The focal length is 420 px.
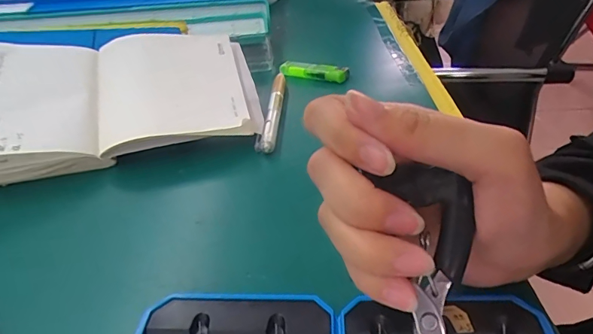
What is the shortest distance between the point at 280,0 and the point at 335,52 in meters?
0.202

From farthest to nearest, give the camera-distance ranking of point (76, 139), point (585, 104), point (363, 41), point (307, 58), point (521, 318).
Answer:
point (585, 104)
point (363, 41)
point (307, 58)
point (76, 139)
point (521, 318)

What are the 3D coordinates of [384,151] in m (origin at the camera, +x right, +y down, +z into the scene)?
(0.031, -0.006, 0.152)

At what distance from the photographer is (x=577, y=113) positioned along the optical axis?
6.736 feet

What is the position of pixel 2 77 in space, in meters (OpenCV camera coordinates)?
(-0.230, -0.070, 0.332)

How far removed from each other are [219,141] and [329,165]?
17.9cm

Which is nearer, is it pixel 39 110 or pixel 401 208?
pixel 401 208

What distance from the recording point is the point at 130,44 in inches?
14.94

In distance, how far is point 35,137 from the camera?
29.7 centimetres

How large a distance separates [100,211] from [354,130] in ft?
0.777

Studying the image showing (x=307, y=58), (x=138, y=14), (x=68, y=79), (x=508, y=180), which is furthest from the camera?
(x=307, y=58)

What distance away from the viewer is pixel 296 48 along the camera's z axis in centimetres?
72.3

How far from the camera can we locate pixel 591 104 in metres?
2.040

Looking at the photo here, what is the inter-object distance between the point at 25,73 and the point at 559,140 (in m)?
2.302

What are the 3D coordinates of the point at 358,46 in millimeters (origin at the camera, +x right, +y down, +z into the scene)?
(130, -253, 888)

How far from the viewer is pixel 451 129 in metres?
0.152

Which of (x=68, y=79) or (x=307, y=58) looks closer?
(x=68, y=79)

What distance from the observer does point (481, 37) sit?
0.992m

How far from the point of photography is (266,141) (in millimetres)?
320

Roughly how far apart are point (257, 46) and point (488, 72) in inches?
16.83

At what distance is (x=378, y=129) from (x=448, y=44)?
942 mm

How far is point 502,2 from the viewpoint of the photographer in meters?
0.902

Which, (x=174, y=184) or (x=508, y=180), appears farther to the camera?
(x=174, y=184)
